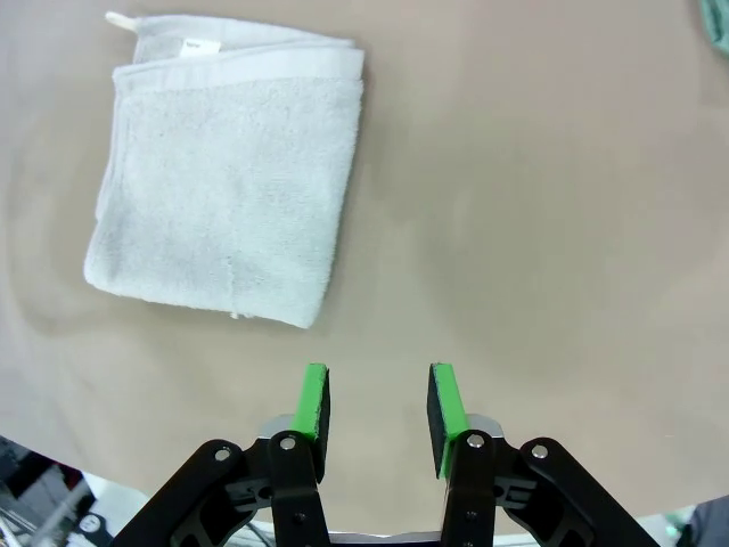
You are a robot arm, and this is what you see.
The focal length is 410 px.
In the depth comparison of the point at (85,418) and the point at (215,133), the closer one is the point at (215,133).
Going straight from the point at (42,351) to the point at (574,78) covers 21.4 inches.
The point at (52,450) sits 15.9 inches from the camera.
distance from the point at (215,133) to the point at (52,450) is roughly 19.2 inches
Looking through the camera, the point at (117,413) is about 13.7 inches away.
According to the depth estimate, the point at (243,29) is 9.0 inches from the camera.
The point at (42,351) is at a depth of 13.7 inches.
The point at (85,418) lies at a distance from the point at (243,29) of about 16.4 inches.
